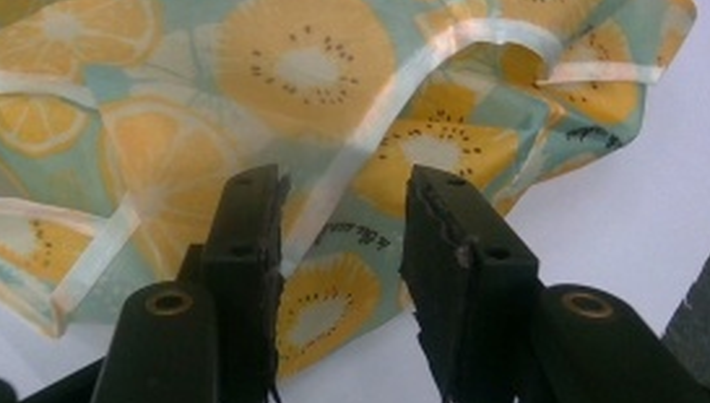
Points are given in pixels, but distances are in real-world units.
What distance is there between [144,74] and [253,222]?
0.222ft

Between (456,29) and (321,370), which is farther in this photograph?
(321,370)

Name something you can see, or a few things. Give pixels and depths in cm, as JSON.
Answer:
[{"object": "yellow-and-teal citrus-print cloth bag", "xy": [284, 61], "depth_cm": 14.7}]

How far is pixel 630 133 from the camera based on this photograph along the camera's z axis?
0.687 feet

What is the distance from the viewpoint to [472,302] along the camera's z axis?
0.254ft

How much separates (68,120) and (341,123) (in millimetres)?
75

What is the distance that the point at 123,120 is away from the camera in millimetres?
125

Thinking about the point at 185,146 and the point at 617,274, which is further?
the point at 617,274

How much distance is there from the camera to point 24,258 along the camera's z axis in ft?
0.49

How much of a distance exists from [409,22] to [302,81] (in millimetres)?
35

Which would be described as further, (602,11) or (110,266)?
(602,11)

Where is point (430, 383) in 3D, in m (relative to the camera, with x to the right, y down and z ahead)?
(0.027, 0.067, 0.214)

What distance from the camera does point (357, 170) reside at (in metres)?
0.15

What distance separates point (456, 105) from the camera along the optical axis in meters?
0.17

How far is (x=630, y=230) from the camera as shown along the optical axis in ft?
0.87

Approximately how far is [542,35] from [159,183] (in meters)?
0.11

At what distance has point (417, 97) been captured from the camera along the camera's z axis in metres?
0.17

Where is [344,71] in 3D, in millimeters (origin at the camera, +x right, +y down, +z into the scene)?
(-3, -35, 151)
